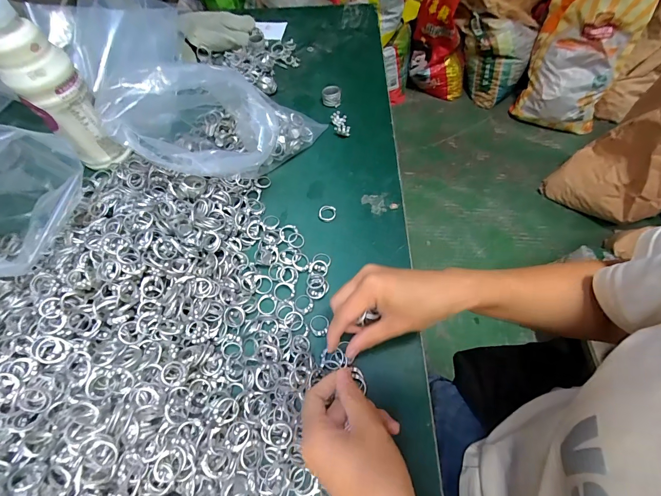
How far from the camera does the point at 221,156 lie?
35.6cm

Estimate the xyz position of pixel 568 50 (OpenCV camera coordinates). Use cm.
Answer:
(94.2, -78.4, 129.6)

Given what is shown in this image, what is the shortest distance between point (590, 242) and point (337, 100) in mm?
1193

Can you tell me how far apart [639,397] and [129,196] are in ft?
1.52

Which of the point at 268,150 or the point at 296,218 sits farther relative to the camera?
the point at 296,218

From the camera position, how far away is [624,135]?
110.0 centimetres

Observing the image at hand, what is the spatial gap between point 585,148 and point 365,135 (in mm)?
1230

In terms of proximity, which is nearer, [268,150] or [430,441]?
[430,441]

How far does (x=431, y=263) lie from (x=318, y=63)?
840mm

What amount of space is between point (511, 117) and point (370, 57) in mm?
1341

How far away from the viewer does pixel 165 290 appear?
32.5 centimetres

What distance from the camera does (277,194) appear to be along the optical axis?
1.388ft

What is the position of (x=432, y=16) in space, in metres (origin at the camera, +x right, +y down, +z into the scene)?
(0.425, -0.960, 1.359)

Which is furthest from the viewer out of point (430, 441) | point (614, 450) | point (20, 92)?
point (20, 92)

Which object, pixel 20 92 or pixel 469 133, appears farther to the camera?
pixel 469 133

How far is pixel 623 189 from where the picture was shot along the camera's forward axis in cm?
113.7

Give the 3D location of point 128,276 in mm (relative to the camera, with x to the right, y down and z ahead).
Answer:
(-189, 27, 306)

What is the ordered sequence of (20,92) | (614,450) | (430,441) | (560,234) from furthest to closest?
(560,234) → (20,92) → (430,441) → (614,450)

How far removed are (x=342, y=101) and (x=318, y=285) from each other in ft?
0.98

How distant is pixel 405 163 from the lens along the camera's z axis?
1.44 metres

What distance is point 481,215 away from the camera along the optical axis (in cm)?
128.6

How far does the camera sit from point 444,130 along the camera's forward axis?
1.55 meters

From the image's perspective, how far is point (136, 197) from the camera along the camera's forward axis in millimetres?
368
